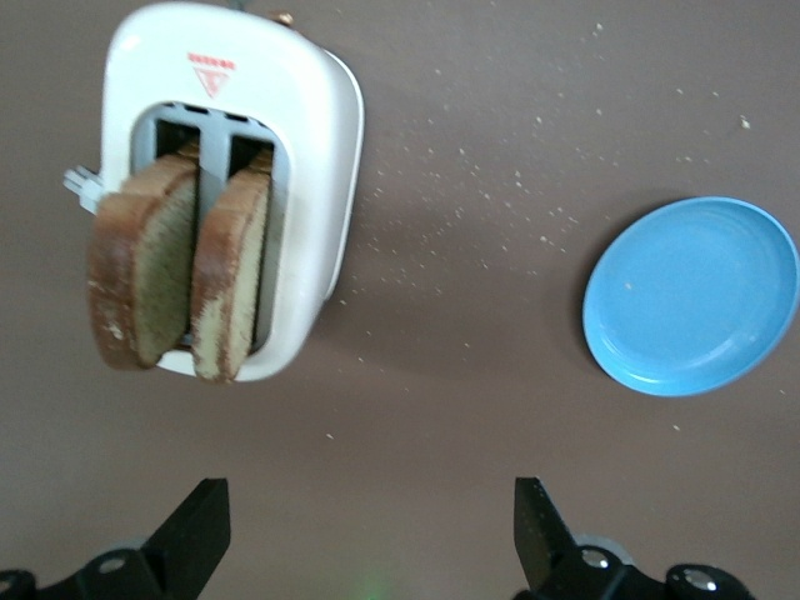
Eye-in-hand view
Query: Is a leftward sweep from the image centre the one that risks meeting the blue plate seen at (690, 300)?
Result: no
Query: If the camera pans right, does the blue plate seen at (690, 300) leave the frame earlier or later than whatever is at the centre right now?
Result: later
